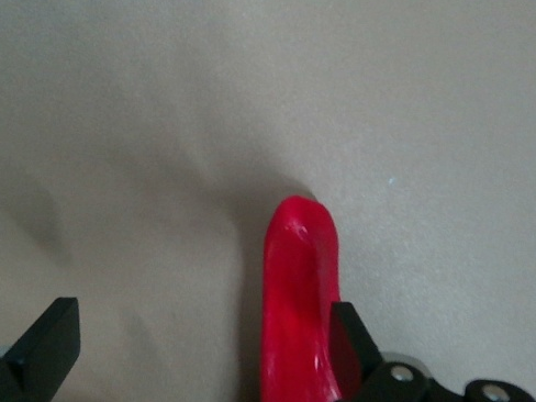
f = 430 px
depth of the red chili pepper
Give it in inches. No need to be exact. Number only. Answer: 6
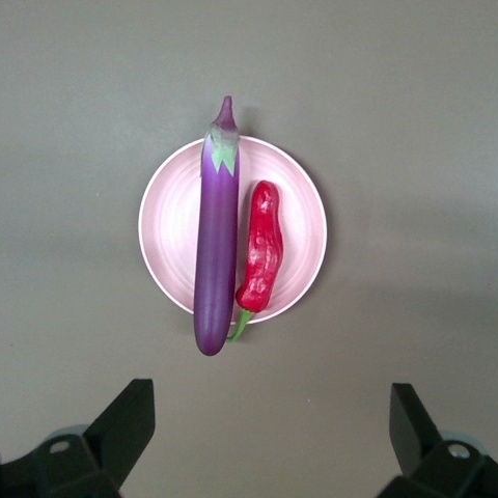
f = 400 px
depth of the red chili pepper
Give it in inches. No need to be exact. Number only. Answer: 16
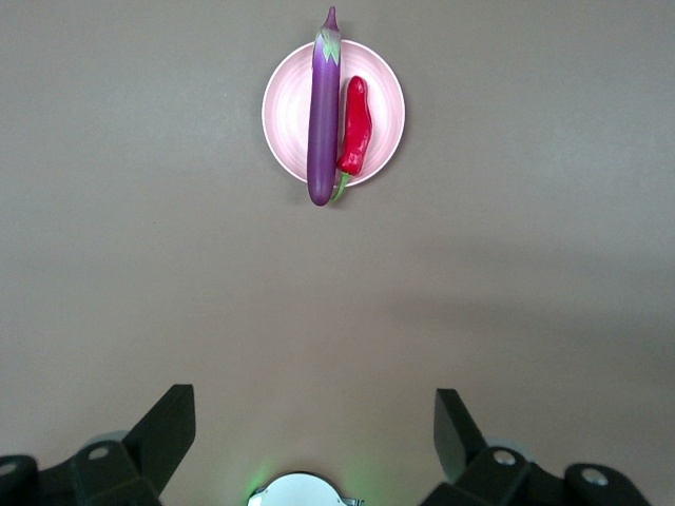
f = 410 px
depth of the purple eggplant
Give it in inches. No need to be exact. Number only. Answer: 21
